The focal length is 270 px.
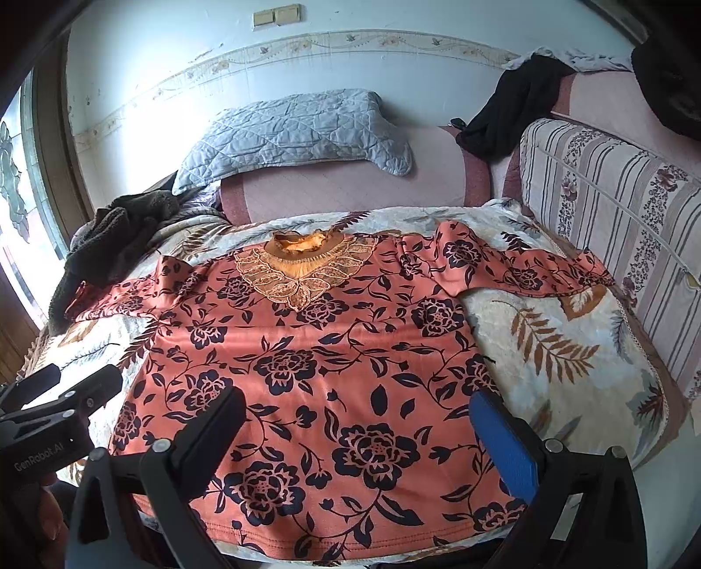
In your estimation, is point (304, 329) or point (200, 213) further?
point (200, 213)

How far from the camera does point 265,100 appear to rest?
692 mm

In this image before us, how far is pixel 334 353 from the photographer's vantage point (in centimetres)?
31.6

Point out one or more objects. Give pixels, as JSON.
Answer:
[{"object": "striped cushion", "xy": [614, 219]}]

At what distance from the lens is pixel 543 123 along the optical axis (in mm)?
456

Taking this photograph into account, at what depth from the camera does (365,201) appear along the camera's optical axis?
0.681 m

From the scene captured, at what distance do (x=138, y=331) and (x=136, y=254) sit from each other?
0.334 meters

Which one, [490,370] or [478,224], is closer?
[490,370]

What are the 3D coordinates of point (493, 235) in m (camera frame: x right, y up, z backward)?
(0.308, 0.163, -0.529)

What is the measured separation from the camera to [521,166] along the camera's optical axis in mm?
590

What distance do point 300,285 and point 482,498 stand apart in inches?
15.25

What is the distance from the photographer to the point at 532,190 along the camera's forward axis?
0.578m

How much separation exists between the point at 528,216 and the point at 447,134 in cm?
34.7

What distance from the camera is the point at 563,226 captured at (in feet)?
1.641

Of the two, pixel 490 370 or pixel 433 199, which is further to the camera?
pixel 433 199

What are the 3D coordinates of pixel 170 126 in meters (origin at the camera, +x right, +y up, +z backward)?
(-0.722, 0.715, -0.681)

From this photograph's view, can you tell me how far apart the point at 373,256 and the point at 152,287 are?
0.454m

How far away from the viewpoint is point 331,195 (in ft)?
2.189
